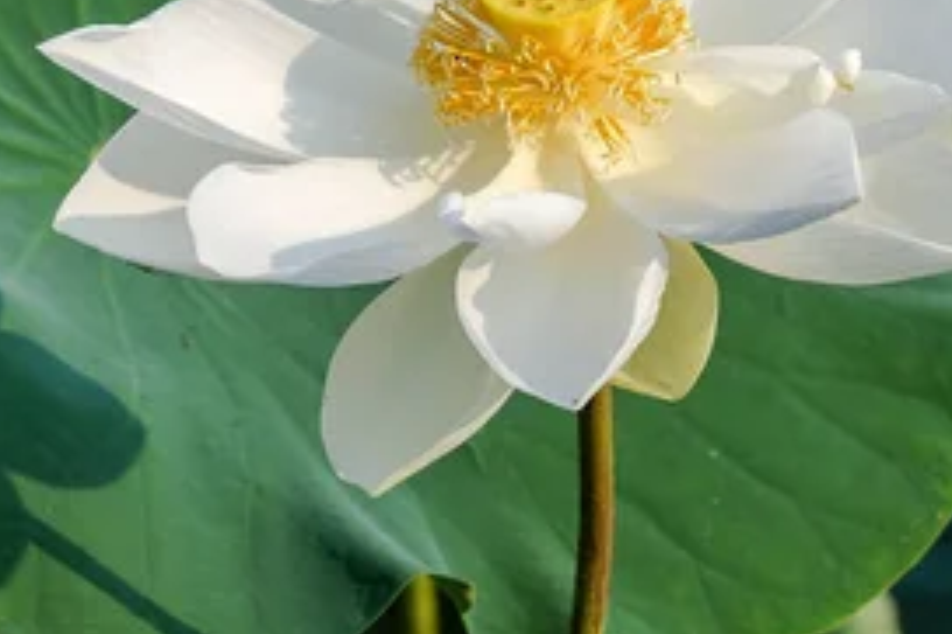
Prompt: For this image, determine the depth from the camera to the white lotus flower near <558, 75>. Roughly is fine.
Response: 94 cm.

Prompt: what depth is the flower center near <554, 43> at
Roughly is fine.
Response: 94 cm.

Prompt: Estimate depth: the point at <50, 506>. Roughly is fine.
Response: 102 cm.

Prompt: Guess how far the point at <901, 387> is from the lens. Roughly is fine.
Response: 110 cm.

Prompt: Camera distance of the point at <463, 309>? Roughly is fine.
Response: 90 cm.

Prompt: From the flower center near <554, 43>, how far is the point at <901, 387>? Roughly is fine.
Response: 21 cm.

